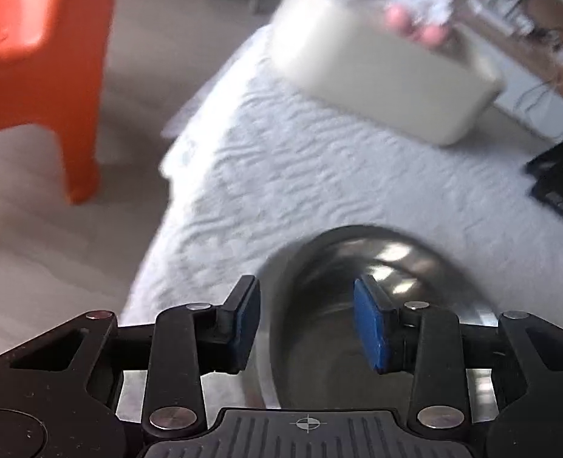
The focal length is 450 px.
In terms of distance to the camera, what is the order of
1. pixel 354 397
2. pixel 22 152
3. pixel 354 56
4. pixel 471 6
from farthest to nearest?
pixel 471 6
pixel 22 152
pixel 354 56
pixel 354 397

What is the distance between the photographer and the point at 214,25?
1.17m

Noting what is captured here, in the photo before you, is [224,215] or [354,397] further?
[224,215]

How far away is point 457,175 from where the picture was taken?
0.47 metres

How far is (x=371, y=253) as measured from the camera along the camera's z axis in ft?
0.88

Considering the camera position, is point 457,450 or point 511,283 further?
point 511,283

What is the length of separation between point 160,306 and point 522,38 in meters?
2.06

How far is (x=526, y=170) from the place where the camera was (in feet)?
1.82

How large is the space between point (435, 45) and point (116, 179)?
1.943 ft

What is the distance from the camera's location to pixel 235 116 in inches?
14.50

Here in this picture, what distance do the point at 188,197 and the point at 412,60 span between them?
0.780 ft

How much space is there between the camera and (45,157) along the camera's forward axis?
72.1 cm

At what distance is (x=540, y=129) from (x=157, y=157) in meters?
1.73

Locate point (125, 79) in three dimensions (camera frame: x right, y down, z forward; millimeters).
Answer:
(-343, -316, 909)

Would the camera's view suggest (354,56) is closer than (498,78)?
Yes

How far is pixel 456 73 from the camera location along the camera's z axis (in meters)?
0.39

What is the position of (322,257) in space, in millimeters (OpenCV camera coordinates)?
(23, 16, 255)

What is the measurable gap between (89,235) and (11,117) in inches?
9.98

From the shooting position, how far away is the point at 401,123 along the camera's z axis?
0.45 meters

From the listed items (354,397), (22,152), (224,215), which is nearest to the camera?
(354,397)

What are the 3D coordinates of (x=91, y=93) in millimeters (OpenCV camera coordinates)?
(-262, -178, 562)

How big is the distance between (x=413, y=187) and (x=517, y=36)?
177.0 cm

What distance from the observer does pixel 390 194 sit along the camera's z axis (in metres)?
0.41
